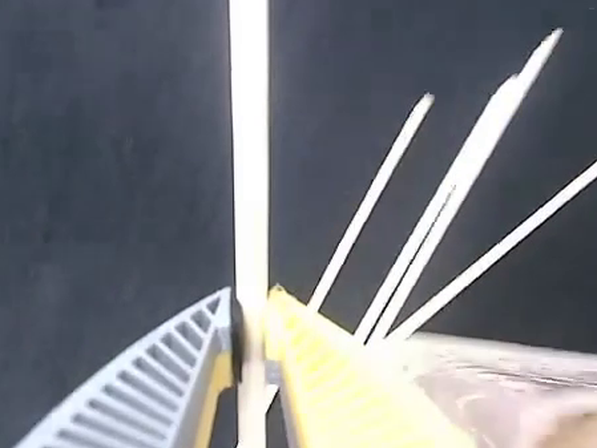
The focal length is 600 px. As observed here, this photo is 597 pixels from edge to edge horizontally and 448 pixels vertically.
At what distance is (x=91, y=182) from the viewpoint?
29.0cm

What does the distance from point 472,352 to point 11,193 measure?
0.780ft

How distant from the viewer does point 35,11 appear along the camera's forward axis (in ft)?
0.955

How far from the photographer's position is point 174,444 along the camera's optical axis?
3.52 inches

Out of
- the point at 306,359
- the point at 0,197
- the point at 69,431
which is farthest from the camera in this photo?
the point at 0,197

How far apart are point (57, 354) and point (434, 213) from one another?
0.643 ft

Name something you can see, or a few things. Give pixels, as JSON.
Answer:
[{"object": "chopstick", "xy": [247, 103]}]

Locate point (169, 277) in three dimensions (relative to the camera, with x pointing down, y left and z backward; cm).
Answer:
(2.6, 6.3, -29.2)

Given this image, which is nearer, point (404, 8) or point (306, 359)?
point (306, 359)

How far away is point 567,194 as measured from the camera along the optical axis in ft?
1.042

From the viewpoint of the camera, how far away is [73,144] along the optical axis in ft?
0.951

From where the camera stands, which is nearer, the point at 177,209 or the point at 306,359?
the point at 306,359

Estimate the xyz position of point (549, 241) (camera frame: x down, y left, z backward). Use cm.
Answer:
(0.9, -12.8, -31.5)

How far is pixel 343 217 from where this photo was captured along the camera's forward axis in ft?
0.995

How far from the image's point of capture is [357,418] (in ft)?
0.317

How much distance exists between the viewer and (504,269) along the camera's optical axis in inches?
12.28

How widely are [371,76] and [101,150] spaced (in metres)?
0.140

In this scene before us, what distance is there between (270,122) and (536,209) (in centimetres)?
14.3
